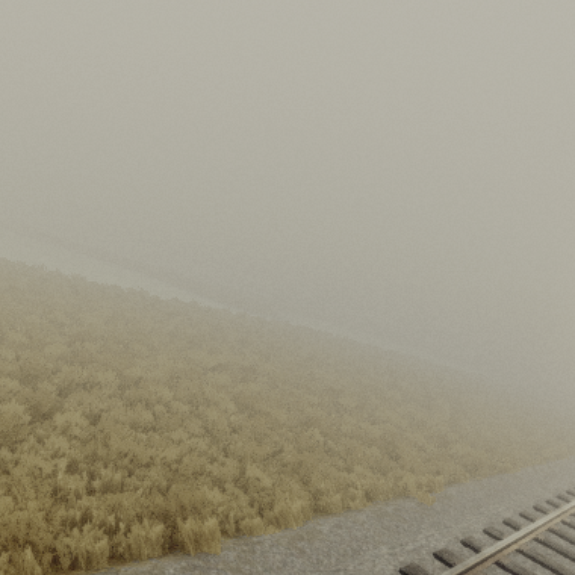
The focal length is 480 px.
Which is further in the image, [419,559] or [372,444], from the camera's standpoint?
[372,444]

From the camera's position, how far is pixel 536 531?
9.69 metres

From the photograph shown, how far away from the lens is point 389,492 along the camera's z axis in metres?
10.3

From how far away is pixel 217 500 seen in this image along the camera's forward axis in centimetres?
703

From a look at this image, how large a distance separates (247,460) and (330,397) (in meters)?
8.18

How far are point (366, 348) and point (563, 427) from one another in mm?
17174

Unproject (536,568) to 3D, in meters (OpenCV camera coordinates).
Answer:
(3.98, 4.60, 8.22)

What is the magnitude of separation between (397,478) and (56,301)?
46.2 ft

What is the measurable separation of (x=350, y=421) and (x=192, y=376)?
507cm

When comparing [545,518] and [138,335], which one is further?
[138,335]

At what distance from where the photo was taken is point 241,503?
25.2 feet

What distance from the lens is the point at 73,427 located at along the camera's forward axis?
26.0ft

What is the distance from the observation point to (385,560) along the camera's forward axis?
6745 millimetres

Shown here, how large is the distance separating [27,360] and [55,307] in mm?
7957

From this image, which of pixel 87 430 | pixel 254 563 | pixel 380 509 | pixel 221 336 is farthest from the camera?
pixel 221 336

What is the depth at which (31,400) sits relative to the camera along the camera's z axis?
8.41 metres

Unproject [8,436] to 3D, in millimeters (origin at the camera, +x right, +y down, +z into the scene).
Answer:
(-4386, 2354, 7019)

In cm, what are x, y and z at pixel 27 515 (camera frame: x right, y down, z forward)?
(-289, 254, 496)

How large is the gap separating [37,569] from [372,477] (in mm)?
7586

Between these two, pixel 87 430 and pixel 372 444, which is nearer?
pixel 87 430

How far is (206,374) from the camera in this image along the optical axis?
53.5 ft

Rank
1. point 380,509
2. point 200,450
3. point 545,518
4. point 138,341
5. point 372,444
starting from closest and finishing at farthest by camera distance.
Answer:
point 380,509 → point 200,450 → point 545,518 → point 372,444 → point 138,341
